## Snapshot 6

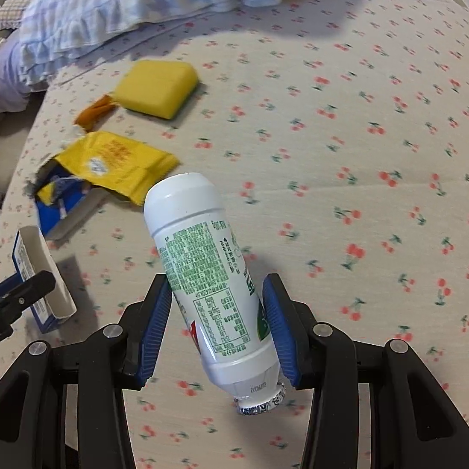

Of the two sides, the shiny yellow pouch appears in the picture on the left.
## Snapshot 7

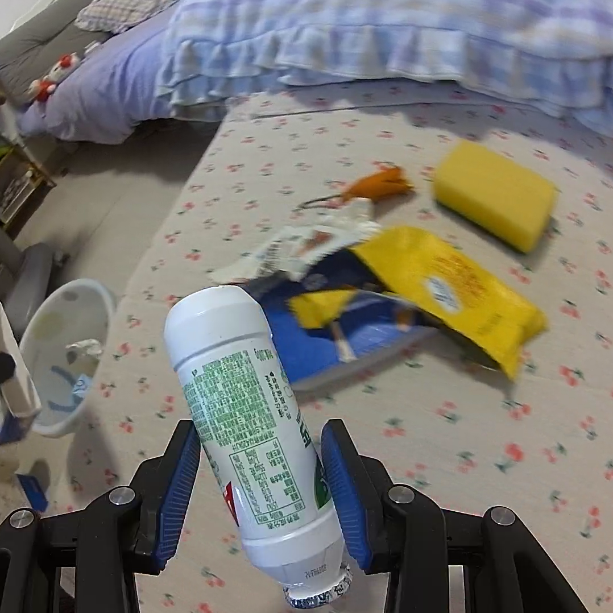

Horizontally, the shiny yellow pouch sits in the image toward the right.
